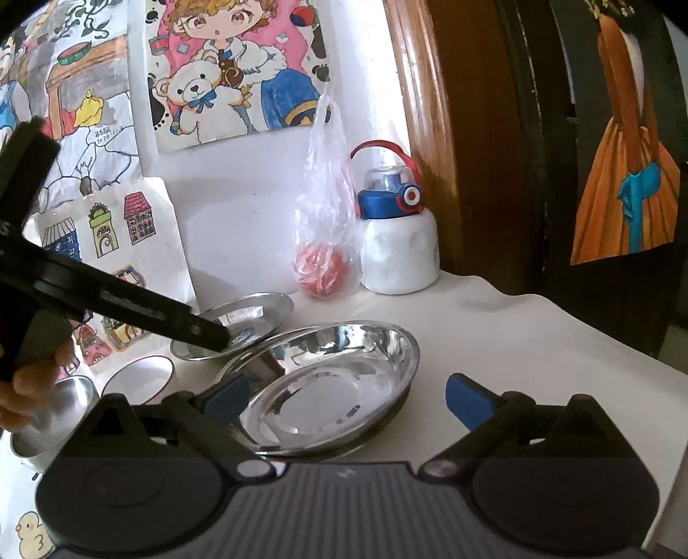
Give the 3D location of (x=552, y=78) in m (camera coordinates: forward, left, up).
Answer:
(0.416, -0.407, 0.436)

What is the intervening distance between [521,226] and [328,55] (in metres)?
0.468

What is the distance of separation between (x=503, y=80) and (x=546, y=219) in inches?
11.54

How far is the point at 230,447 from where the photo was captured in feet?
0.205

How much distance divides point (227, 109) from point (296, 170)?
13.6 centimetres

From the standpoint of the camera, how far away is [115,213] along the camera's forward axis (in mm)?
301

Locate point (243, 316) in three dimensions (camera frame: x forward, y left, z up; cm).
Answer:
(42.4, 14.2, -2.5)

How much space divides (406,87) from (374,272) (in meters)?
0.280

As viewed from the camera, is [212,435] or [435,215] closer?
[212,435]

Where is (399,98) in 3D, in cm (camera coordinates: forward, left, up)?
(41.1, -8.0, 30.3)

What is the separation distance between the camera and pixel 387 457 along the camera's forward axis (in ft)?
0.673

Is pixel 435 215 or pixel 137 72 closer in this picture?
pixel 137 72

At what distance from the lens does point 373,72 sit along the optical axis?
1.386ft

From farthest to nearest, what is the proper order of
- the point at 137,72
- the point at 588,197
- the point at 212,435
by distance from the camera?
the point at 588,197 → the point at 137,72 → the point at 212,435

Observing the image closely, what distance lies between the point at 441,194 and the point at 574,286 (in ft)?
1.615

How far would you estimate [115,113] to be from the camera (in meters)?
0.258

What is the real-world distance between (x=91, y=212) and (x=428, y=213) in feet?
1.399

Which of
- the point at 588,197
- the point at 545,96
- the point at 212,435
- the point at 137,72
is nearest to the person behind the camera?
the point at 212,435

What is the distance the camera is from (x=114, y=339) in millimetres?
337

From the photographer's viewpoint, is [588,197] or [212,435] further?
[588,197]

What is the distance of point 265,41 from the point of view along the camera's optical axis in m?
0.326

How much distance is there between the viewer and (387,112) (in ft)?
1.470

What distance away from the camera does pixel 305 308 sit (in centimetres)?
41.8
